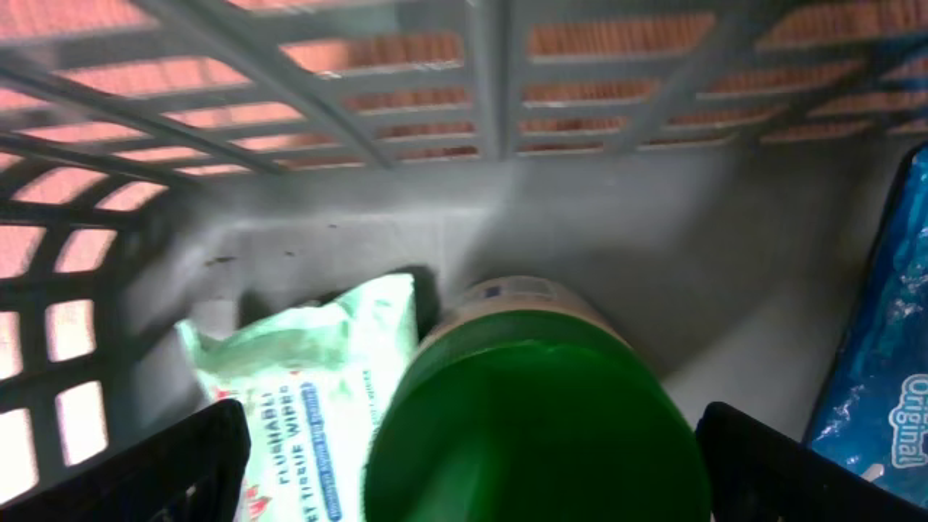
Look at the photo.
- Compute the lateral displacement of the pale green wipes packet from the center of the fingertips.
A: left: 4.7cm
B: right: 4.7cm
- A: left: 4.7cm
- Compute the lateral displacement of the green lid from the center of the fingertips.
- right: 1.2cm
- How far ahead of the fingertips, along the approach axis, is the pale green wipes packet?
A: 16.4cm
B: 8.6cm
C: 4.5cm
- C: 4.5cm
